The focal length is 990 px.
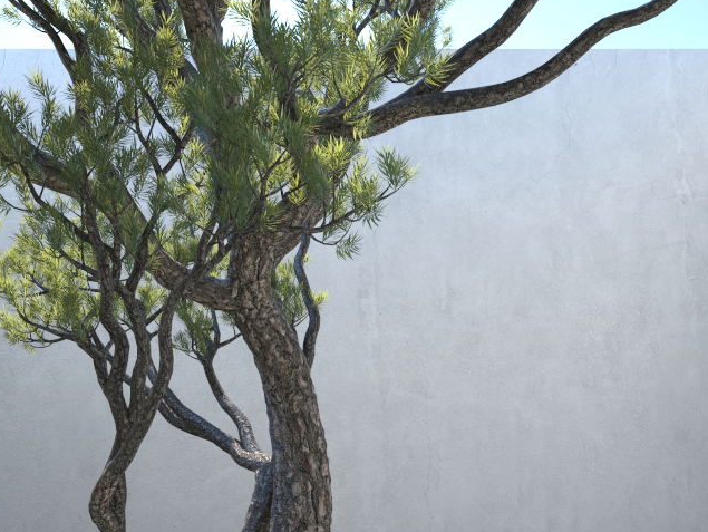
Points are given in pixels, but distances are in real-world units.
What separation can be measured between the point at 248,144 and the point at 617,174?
4510 millimetres

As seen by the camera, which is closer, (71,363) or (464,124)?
(71,363)

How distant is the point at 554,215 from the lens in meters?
5.44

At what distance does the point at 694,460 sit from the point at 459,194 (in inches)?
77.3

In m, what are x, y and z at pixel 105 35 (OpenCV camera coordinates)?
(-0.43, -0.40, 1.76)

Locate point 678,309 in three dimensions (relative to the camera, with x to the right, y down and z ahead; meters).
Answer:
(1.78, 0.24, 5.52)

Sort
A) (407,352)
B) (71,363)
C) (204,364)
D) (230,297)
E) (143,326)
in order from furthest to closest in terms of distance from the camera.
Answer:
(407,352)
(71,363)
(204,364)
(230,297)
(143,326)

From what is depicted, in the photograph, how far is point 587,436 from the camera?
536 cm

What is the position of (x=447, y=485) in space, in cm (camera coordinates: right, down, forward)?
(50, 117, 519)

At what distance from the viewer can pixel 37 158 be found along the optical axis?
1.59m

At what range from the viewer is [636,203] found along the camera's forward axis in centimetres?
553

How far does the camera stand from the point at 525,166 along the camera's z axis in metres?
5.43

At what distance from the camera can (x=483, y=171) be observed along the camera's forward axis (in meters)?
5.39

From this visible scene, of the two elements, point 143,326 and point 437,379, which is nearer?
point 143,326

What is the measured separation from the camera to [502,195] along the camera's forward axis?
539 centimetres

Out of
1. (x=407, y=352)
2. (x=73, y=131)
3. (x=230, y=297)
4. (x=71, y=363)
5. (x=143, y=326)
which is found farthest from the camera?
(x=407, y=352)

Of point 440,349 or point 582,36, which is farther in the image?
point 440,349

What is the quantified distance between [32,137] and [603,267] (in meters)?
4.30

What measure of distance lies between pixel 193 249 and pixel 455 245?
273 centimetres

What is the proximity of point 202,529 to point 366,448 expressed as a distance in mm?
951

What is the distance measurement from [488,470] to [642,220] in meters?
1.61

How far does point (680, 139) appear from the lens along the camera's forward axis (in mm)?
5609

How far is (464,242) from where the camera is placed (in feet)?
17.5
